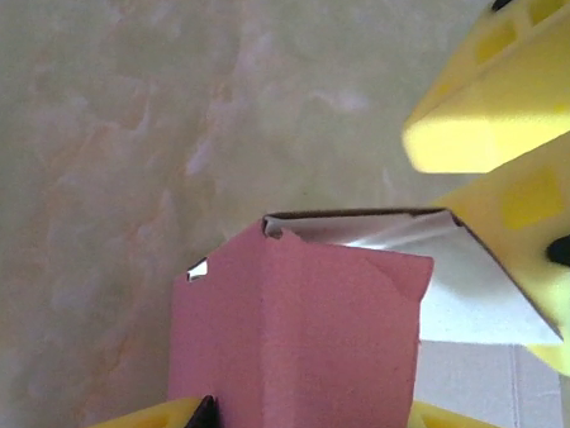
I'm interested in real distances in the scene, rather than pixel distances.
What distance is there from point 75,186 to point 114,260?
0.096 ft

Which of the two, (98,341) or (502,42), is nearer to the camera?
(502,42)

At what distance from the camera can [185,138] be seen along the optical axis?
194 millimetres

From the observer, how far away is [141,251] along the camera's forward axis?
180mm

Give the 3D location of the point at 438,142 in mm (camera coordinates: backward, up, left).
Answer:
(-121, 17, -37)

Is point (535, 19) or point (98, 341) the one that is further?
point (98, 341)

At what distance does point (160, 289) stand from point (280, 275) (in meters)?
0.12

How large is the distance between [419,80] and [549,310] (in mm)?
185

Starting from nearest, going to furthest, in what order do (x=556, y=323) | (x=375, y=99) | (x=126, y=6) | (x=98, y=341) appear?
1. (x=556, y=323)
2. (x=98, y=341)
3. (x=126, y=6)
4. (x=375, y=99)

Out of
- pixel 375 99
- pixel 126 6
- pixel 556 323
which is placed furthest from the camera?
pixel 375 99

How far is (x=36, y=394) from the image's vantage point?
16.0 cm

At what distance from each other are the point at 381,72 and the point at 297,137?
56 millimetres

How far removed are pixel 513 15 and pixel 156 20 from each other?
0.14 metres

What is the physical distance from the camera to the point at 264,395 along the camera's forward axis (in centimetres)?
6.5

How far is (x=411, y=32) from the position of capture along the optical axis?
24.4 centimetres

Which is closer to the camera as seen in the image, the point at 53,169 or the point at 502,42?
the point at 502,42

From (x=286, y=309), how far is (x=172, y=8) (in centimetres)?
17.1

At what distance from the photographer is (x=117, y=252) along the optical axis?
177 millimetres

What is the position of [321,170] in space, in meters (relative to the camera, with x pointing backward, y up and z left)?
(-0.213, 0.018, -0.015)

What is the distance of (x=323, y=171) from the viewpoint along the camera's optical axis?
213 mm

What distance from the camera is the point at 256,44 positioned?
0.21 metres

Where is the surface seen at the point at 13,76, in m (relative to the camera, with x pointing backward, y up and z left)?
(-0.176, 0.048, 0.095)

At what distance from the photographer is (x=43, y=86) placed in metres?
0.18
